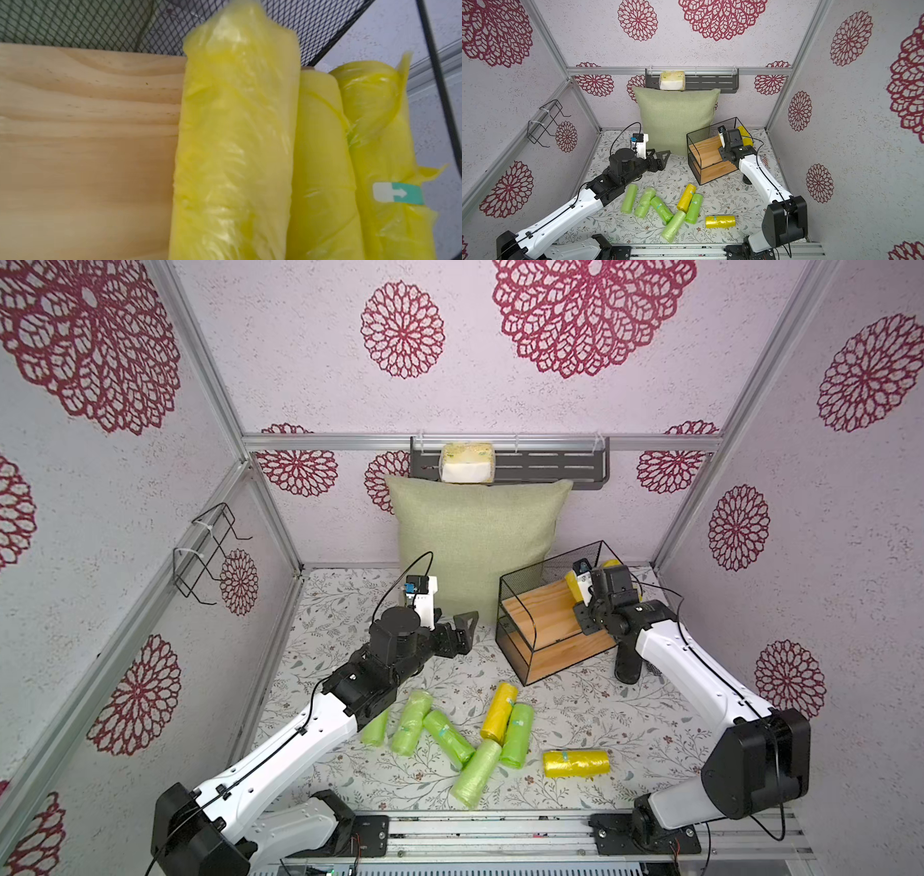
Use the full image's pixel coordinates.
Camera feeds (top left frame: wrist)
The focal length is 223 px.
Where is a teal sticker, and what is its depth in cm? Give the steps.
Pixel: (397, 194)
Endpoints: (372, 190), (422, 194)
Size in the image = sqrt((422 - 372)^2 + (194 - 190)^2) = 50 px
True size ≈ 2.7 cm
Distance from the camera = focal length * true size / size in the image = 223 * 2.7 / 50 = 12.0 cm
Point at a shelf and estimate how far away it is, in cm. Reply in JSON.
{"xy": [44, 150], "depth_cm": 11.4}
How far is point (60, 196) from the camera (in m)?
0.11
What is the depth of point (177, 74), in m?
0.15
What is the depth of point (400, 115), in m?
0.14
